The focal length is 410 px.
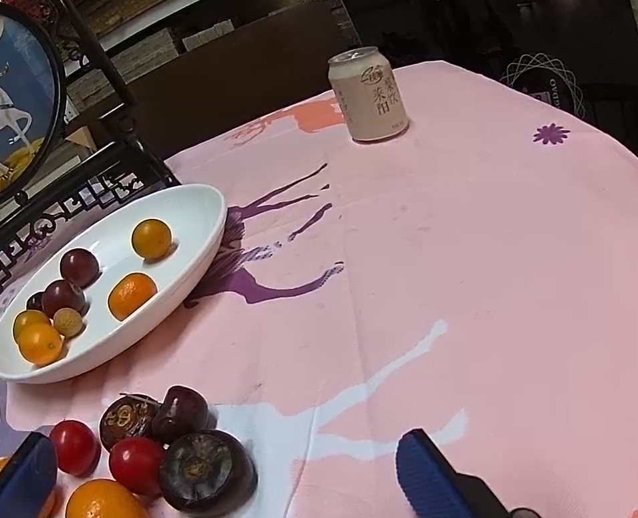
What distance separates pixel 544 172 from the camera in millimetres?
262

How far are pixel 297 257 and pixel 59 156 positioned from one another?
1.19m

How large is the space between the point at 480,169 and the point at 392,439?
21.8cm

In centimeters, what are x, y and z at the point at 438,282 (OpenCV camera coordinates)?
(6.7, 1.1, 22.1)

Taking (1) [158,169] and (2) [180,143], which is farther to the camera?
(2) [180,143]

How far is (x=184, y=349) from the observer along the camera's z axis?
0.25 metres

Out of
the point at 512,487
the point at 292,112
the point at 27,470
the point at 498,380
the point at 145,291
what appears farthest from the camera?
the point at 292,112

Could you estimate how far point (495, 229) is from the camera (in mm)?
237

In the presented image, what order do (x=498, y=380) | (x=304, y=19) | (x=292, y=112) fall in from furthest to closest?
(x=304, y=19) → (x=292, y=112) → (x=498, y=380)

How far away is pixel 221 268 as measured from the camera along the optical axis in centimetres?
30.7

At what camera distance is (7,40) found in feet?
1.19

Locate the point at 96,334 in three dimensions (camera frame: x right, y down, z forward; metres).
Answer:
(-0.172, 0.056, 0.282)

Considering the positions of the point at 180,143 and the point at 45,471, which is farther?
the point at 180,143

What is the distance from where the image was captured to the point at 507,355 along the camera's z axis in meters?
0.17

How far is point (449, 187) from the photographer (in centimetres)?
29.1

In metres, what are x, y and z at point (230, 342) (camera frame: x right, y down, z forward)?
(-0.053, 0.050, 0.240)

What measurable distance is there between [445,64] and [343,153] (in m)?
0.30

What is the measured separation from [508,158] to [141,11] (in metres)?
1.12

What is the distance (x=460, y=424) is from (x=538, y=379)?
0.04 m

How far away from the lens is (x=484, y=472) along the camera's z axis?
132 millimetres

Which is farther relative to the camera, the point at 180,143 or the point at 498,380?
the point at 180,143

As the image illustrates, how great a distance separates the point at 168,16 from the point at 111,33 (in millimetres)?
181

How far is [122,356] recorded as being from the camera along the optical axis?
0.847 ft
